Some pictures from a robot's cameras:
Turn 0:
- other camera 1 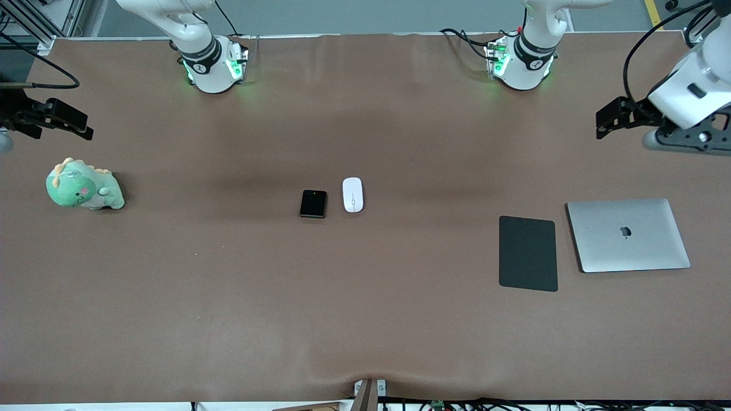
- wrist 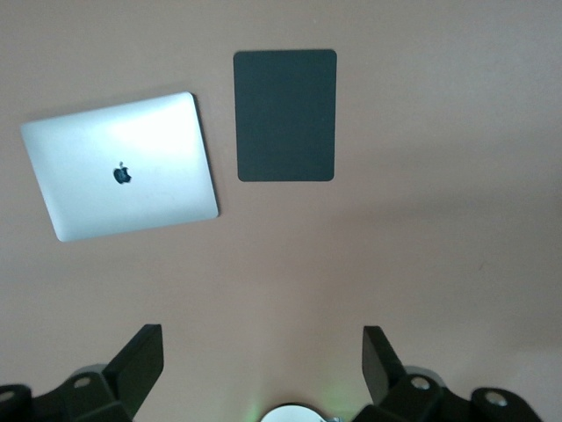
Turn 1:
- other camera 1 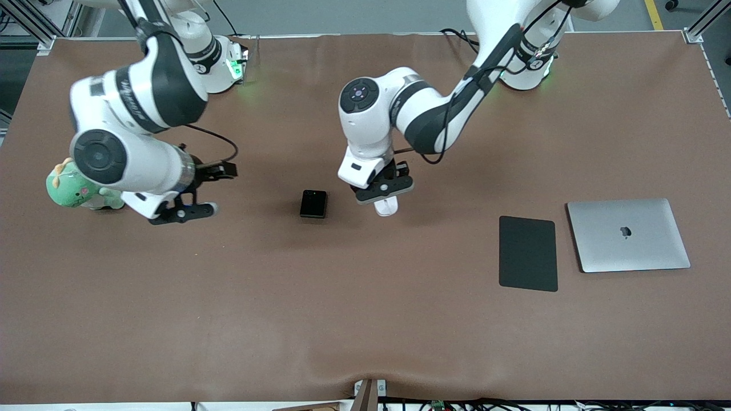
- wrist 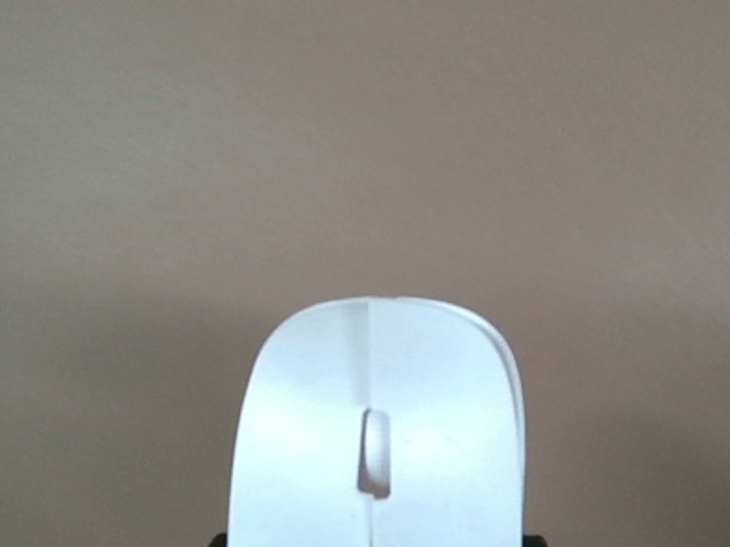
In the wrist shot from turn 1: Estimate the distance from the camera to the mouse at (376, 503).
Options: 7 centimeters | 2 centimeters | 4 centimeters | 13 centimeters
13 centimeters
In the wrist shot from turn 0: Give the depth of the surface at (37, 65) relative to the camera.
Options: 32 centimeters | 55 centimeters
55 centimeters
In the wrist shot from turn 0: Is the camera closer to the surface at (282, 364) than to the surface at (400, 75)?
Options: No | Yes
No
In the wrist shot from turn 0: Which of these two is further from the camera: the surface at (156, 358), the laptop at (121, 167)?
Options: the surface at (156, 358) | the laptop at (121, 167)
the laptop at (121, 167)
